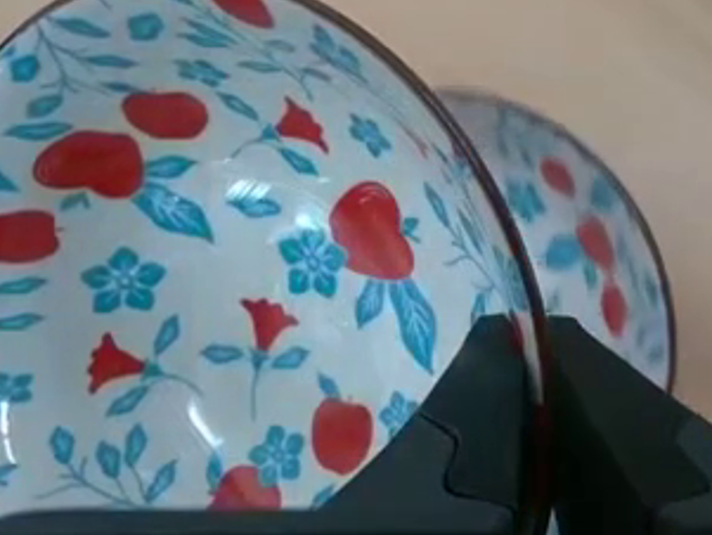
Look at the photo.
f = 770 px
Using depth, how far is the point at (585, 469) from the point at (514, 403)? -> Roughly 1.0 cm.
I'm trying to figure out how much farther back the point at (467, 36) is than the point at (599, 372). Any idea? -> Roughly 15.7 cm.
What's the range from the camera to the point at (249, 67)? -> Roughly 13.3 cm.
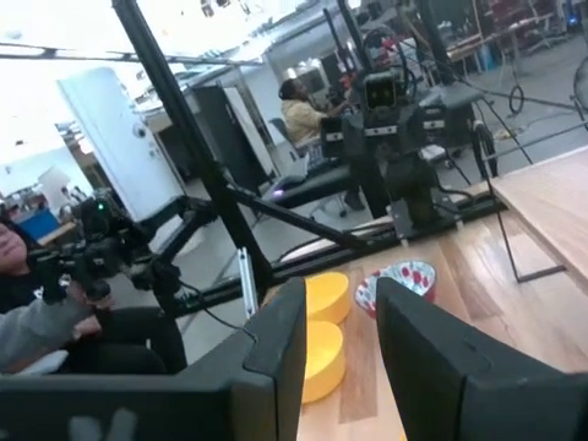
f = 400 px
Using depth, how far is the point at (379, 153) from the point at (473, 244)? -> Roughly 23.6 cm.
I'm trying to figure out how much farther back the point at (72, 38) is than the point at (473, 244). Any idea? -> Roughly 306.8 cm.
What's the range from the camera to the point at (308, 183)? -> Roughly 133.3 cm.
